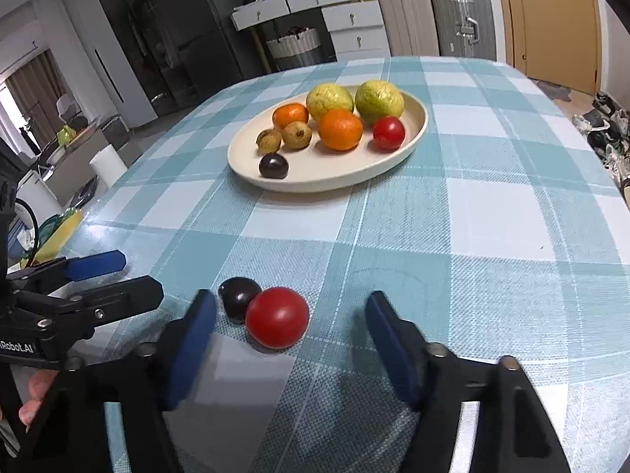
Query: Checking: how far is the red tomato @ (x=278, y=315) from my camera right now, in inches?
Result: 4.8 inches
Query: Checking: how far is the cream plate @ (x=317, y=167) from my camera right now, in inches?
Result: 9.2 inches
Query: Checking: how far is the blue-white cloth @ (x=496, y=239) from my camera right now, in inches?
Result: 5.3 inches
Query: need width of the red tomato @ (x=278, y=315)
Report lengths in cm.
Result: 3.1 centimeters
